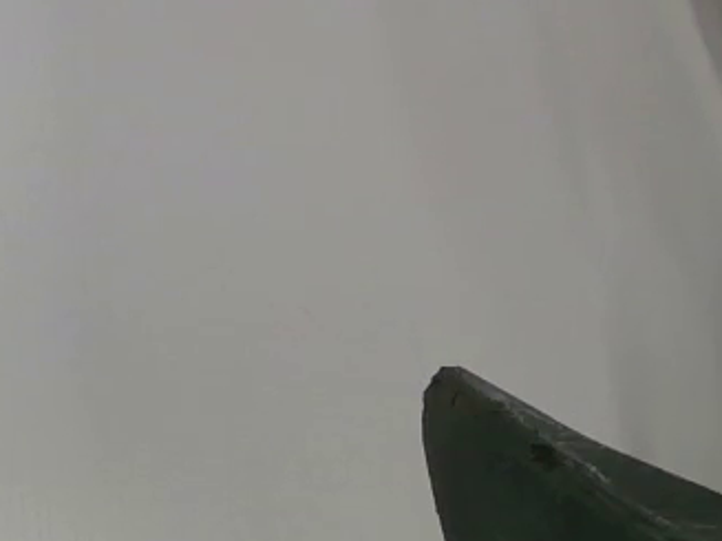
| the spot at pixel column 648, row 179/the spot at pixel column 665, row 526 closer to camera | the spot at pixel column 665, row 526 |
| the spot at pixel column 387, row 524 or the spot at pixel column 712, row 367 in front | the spot at pixel column 387, row 524 |
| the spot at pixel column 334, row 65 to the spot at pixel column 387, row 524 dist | 8 inches |
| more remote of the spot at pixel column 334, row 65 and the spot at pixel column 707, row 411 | the spot at pixel column 707, row 411 |
